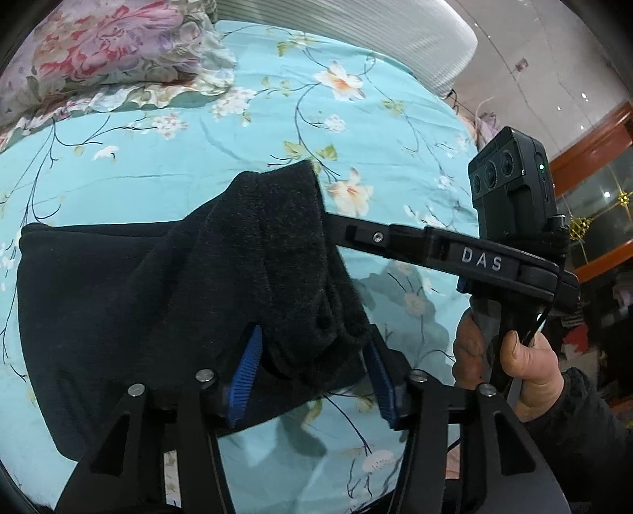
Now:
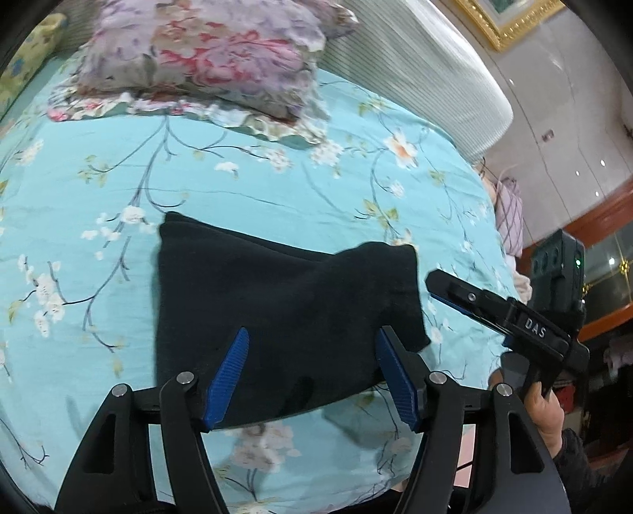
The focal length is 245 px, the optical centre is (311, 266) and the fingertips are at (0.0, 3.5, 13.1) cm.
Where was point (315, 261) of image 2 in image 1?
[158, 236]
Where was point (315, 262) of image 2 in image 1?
[157, 238]
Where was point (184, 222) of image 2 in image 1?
[31, 232]
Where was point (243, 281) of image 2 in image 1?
[73, 286]
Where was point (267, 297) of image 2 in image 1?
[95, 302]
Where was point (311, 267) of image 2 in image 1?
[152, 246]
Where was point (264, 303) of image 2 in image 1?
[92, 312]
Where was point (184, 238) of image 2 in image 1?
[28, 252]
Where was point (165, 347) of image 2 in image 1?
[33, 374]
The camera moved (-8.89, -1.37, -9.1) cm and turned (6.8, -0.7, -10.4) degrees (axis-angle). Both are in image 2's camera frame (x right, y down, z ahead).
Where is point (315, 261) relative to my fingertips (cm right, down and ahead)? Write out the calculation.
Match in image 1: (158, 236)
Lens distortion: too large to triangulate
Depth ~ 22.1 cm
Right of the camera = (x - centre x) * depth / focal length = (315 - 311) * 22.1 / 245 = 0.4 cm
Down from the camera = (y - centre y) * depth / focal length = (261 - 266) * 22.1 / 245 = -0.5 cm
From the fingertips = (right, down, depth) - fingertips = (0.4, -0.5, 22.1) - (0.0, 3.5, 13.1) = (0.4, -4.0, 9.0) cm
Between the fingers? no
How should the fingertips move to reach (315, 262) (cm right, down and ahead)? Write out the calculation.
Match in image 1: (157, 238)
Lens distortion: too large to triangulate
Depth ~ 21.8 cm
Right of the camera = (x - centre x) * depth / focal length = (315 - 311) * 21.8 / 245 = 0.4 cm
Down from the camera = (y - centre y) * depth / focal length = (262 - 266) * 21.8 / 245 = -0.4 cm
From the fingertips = (right, down, depth) - fingertips = (0.4, -0.4, 21.8) - (0.0, 3.5, 13.1) = (0.4, -3.9, 8.7) cm
Between the fingers? no
